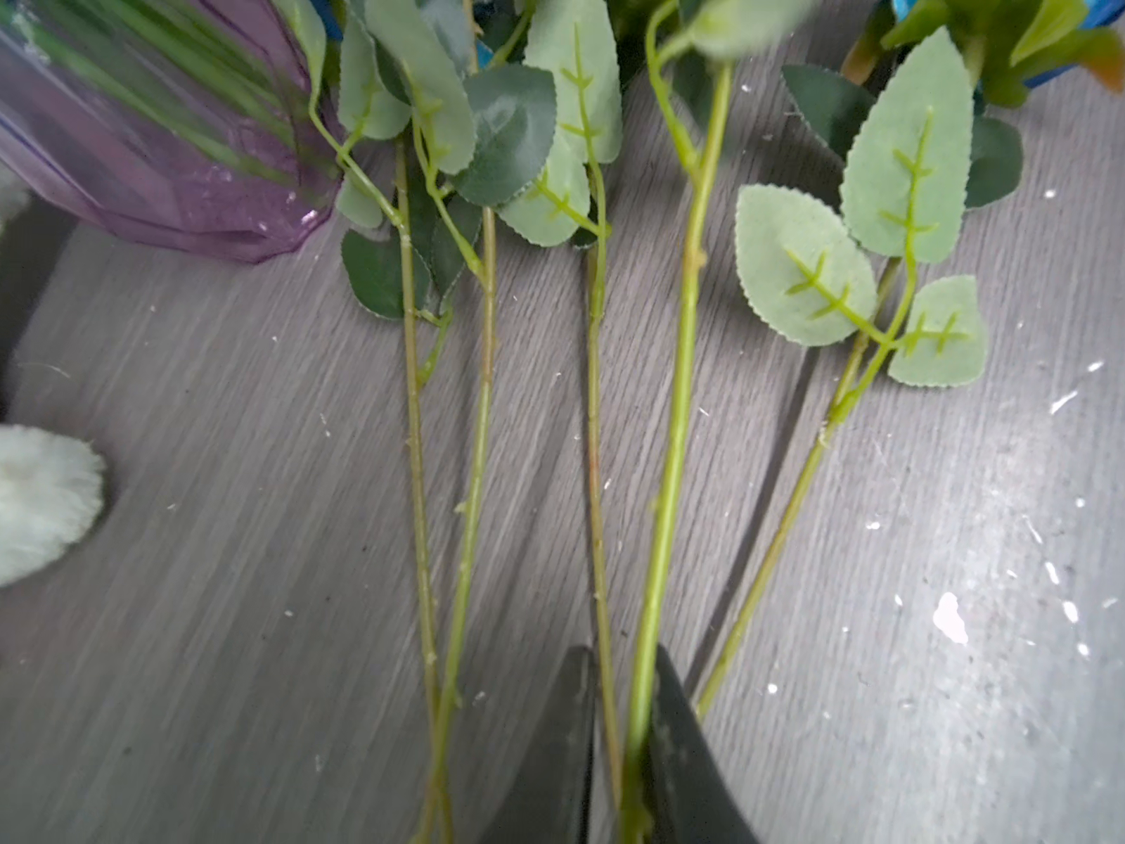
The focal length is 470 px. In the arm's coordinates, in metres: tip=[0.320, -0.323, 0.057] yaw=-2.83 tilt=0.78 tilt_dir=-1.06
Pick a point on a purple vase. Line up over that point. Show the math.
Purple vase: at (110, 165)
Going straight down, the gripper lands at: (634, 639)
Offset right in the picture: about -0.135 m
Offset up in the picture: about 0.118 m
Picture right, in the arm's axes = (cos(yaw), sin(yaw)) = (cos(-2.83), sin(-2.83)) = (-0.952, -0.307)
Picture up, in the arm's axes = (-sin(yaw), cos(yaw)) = (0.307, -0.952)
Move = offset right * picture right + offset up * picture up = -0.135 * (-0.952, -0.307) + 0.118 * (0.307, -0.952) = (0.165, -0.071) m
New position = tip + move = (0.320, -0.323) + (0.165, -0.071) = (0.485, -0.394) m
Length of the move = sqrt(0.165^2 + (-0.071)^2) = 0.180 m
Lined up before the move (within 0.02 m)? 0.180 >= 0.02, so no
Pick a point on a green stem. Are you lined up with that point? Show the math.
Green stem: at (831, 423)
Going straight down, the gripper lands at: (634, 639)
Offset right in the picture: about 0.059 m
Offset up in the picture: about 0.056 m
Picture right, in the arm's axes = (cos(yaw), sin(yaw)) = (cos(-2.83), sin(-2.83)) = (-0.952, -0.307)
Picture up, in the arm's axes = (-sin(yaw), cos(yaw)) = (0.307, -0.952)
Move = offset right * picture right + offset up * picture up = 0.059 * (-0.952, -0.307) + 0.056 * (0.307, -0.952) = (-0.039, -0.071) m
New position = tip + move = (0.320, -0.323) + (-0.039, -0.071) = (0.281, -0.394) m
Length of the move = sqrt((-0.039)^2 + (-0.071)^2) = 0.081 m
Lined up (within 0.02 m)? 0.081 >= 0.02, so no
